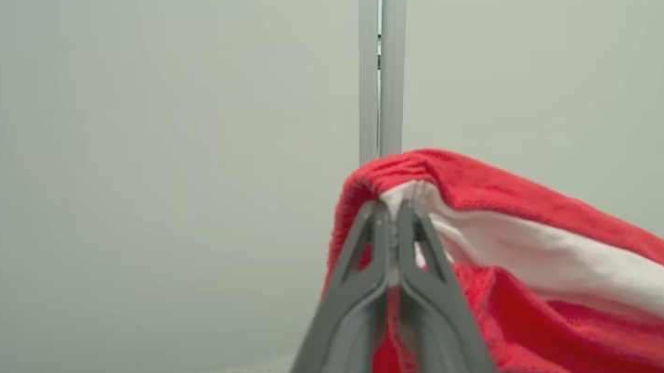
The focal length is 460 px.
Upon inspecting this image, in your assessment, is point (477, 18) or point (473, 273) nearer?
point (473, 273)

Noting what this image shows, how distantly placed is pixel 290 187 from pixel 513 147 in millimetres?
416

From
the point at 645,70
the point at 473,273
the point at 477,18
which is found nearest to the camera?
the point at 473,273

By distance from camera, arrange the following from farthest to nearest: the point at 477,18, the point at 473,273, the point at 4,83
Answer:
the point at 477,18, the point at 4,83, the point at 473,273

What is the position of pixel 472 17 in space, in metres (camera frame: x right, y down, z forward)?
(0.234, -0.284, 0.736)

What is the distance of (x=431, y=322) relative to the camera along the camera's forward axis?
6.8 centimetres

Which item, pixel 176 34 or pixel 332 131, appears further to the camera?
pixel 332 131

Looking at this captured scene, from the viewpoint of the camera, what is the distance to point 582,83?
813 millimetres

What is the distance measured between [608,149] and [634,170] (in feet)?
0.30

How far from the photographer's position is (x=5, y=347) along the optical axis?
2.129 ft

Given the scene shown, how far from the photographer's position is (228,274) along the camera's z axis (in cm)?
71.3

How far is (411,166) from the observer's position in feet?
0.34

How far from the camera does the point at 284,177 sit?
705 mm

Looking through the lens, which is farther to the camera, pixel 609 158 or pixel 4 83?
pixel 609 158

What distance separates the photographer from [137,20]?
2.001 ft

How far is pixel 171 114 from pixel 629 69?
835mm

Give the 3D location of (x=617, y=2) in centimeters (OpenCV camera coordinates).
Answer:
(53.3, -34.7, 79.4)

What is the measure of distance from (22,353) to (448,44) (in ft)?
2.59

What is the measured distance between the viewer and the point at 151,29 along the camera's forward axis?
0.61m

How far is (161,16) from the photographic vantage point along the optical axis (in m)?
0.62

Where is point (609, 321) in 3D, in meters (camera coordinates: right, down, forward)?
(0.077, 0.037, 0.117)

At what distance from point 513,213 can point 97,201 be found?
0.65 meters

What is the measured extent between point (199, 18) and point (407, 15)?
1.026 feet
